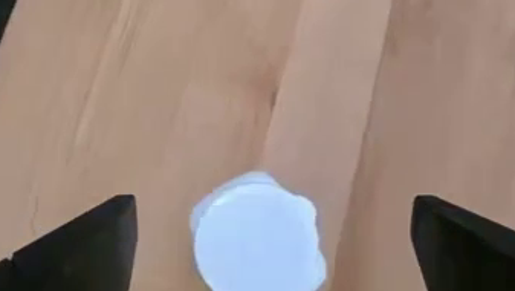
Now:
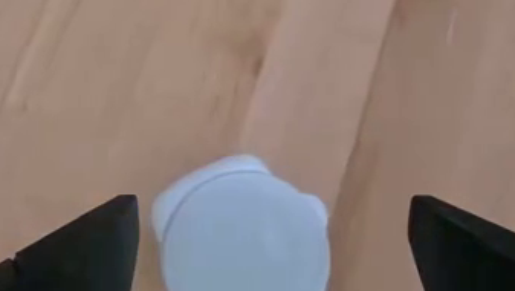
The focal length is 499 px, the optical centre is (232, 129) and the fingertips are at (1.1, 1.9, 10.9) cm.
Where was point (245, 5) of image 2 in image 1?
[260, 46]
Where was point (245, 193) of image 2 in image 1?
[255, 197]
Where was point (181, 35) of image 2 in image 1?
[208, 77]
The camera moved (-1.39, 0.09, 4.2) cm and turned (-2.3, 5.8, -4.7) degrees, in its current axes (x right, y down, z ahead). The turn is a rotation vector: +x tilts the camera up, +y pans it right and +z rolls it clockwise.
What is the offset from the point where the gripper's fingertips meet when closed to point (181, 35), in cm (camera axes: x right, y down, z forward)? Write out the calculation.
Same point in image 1: (208, 77)
Lens distortion: small
Corrected for the turn = (208, 77) rotated by (2.3, -5.8, 4.7) degrees = (162, 52)
Parallax in x = 162 − 181 = -19 px
Pixels from centre = 162 − 232 = -70 px
Depth = (focal length × move right − pixels from centre × move ahead) / parallax = (499 × (-1.39) − (-70) × 4.2) / (-19) = (-693.61 − (-294)) / (-19) = -399.61 / (-19) = 21.0 cm
Right of the camera = (x − centre x) × depth / focal length = (181 − 232) × 21.0 / 499 = -2.1 cm
Down from the camera = (y − centre y) × depth / focal length = (35 − 129) × 21.0 / 499 = -4.0 cm
From the fingertips = (right, down, depth) − fingertips = (-2.1, -4.0, 21.0) − (1.1, 1.9, 10.9) = (-3.2, -5.9, 10.1) cm
Would the fingertips close on that exact spot? no
